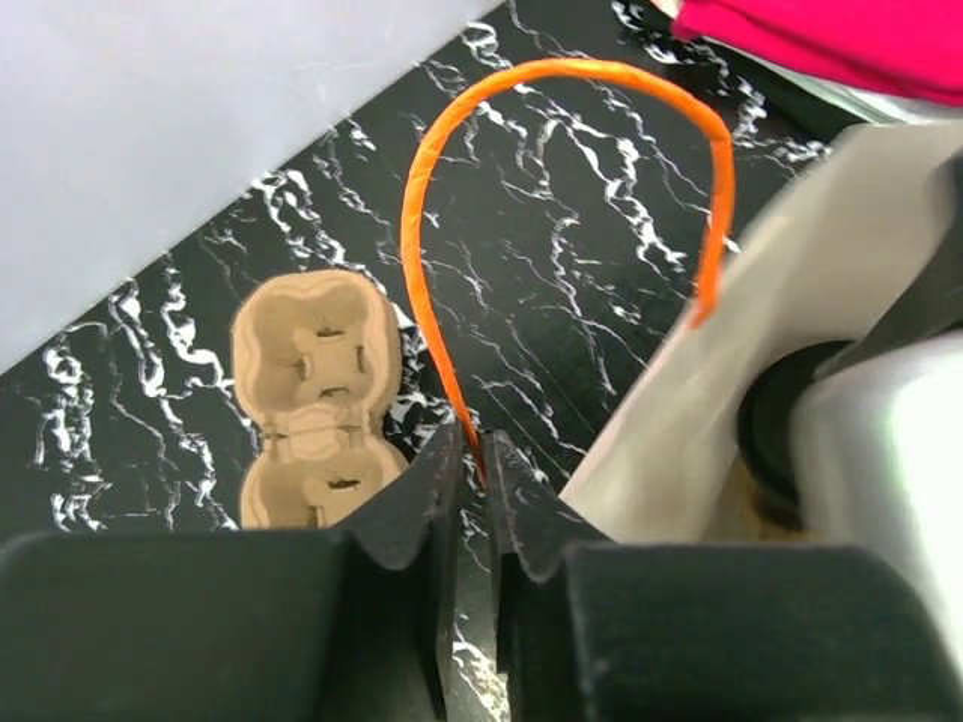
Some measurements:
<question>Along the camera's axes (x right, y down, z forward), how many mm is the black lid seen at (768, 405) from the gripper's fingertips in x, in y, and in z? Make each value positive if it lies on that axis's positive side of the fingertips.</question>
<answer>(138, -1, 129)</answer>
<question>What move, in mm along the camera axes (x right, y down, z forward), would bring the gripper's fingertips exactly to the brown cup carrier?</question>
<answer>(-120, -43, 279)</answer>
